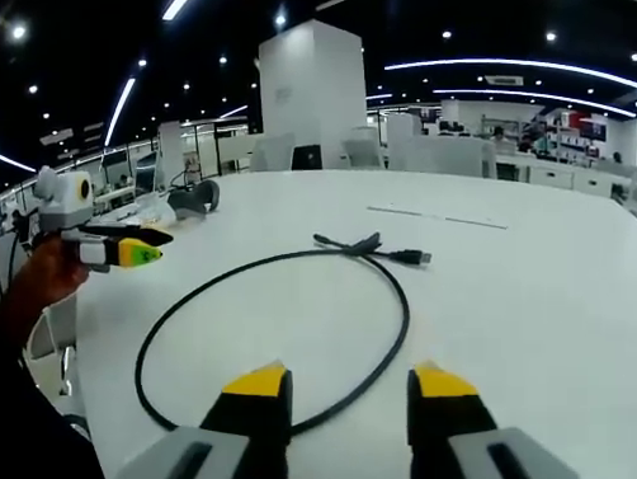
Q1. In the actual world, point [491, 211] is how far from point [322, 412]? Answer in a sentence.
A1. My estimate is 20.6 inches.

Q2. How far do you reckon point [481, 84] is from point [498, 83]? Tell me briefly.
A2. 16.1 inches

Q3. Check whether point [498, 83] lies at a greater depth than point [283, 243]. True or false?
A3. True.

